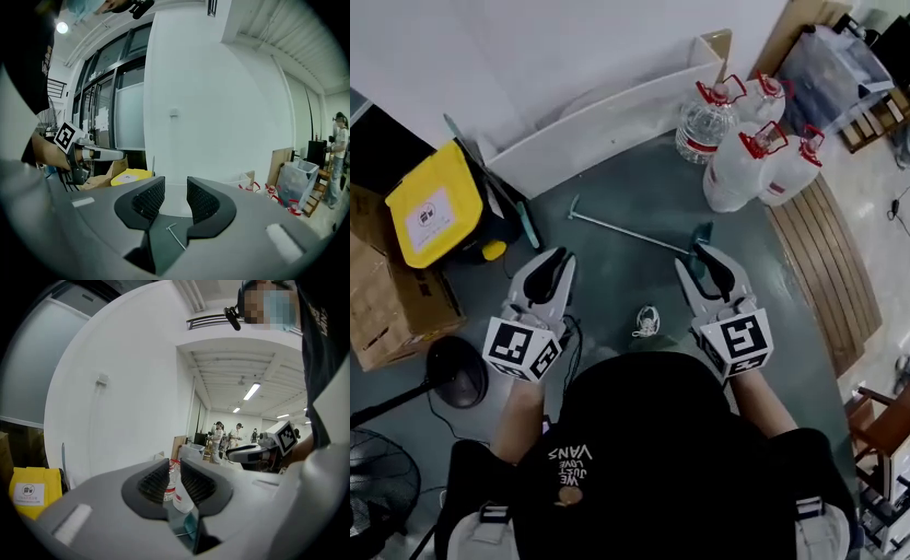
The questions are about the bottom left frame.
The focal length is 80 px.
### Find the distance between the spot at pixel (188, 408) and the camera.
212.6 cm.

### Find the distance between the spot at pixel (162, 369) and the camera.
107.2 cm.

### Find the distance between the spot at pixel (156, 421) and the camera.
112.0 cm.

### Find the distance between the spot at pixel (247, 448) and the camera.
20.4 cm.

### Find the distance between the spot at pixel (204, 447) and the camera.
188.7 cm.

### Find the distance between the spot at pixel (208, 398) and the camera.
433.2 cm.

